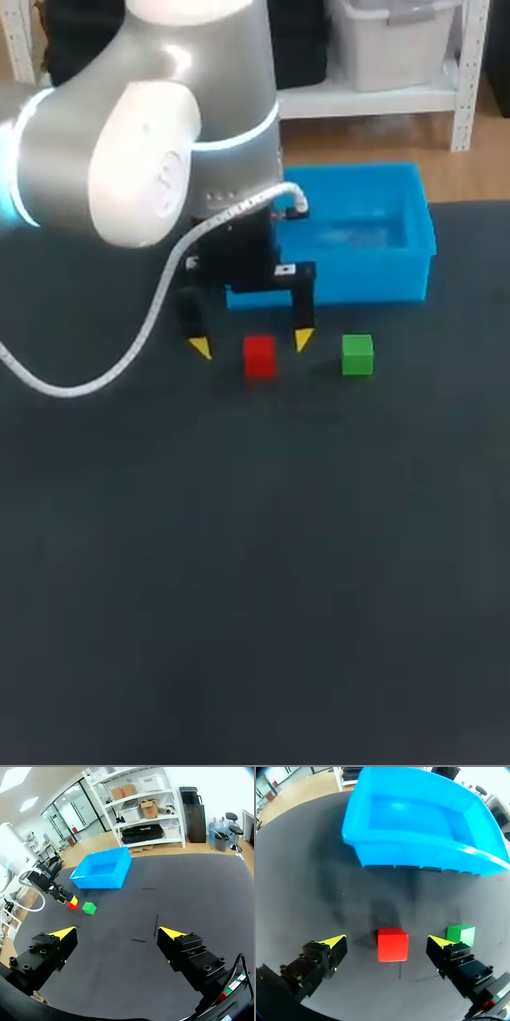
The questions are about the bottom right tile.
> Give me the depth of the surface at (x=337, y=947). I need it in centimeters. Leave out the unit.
8.5
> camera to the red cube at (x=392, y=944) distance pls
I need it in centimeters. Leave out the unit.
9.8
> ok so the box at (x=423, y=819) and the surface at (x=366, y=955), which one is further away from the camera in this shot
box at (x=423, y=819)
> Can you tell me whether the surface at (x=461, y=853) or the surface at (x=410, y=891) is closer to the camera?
surface at (x=461, y=853)
